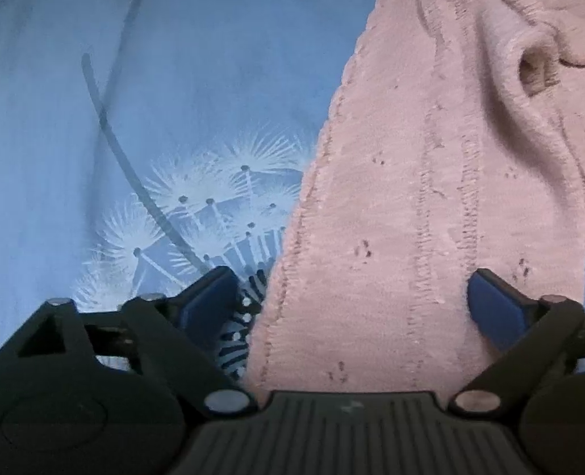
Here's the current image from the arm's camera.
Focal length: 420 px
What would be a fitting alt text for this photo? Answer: A robot gripper above a piece of pink fabric lying on a blue sheet printed with white dandelion-like flowers.
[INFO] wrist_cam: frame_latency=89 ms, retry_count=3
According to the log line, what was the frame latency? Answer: 89 ms
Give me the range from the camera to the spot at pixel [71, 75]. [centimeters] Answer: about 23.1cm
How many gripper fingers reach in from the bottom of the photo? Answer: Two gripper fingers reach in from the bottom.
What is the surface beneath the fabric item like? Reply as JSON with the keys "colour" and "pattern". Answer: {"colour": "blue", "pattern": "white dandelion-like flowers"}
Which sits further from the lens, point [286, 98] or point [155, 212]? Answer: point [286, 98]
